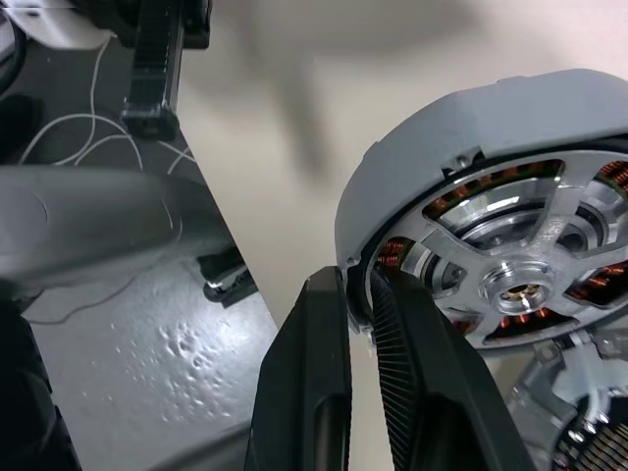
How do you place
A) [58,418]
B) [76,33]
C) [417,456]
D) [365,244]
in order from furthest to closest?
[58,418] > [76,33] > [365,244] > [417,456]

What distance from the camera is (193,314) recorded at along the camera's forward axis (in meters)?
0.868

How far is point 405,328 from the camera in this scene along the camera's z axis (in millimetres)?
69

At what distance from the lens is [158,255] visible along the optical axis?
14.36 inches

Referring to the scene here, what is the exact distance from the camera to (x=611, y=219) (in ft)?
0.286

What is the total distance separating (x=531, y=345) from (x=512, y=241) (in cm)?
4.0

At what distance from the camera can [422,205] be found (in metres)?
0.081

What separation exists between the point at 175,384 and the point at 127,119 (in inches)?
34.70

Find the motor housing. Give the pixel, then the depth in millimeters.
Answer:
(462, 186), 82 millimeters

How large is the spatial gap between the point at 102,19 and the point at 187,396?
2.882 ft

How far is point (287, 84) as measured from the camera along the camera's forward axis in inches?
6.55

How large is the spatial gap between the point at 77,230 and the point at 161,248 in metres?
0.085

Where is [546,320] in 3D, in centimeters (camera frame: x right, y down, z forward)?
(6.6, 2.4, 10.7)

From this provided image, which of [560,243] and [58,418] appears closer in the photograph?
[560,243]

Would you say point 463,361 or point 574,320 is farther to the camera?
point 574,320

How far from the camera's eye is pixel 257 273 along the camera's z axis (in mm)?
162

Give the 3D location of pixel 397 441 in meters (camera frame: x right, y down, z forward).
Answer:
(0.016, 0.037, 0.068)

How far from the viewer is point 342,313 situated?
2.83 inches
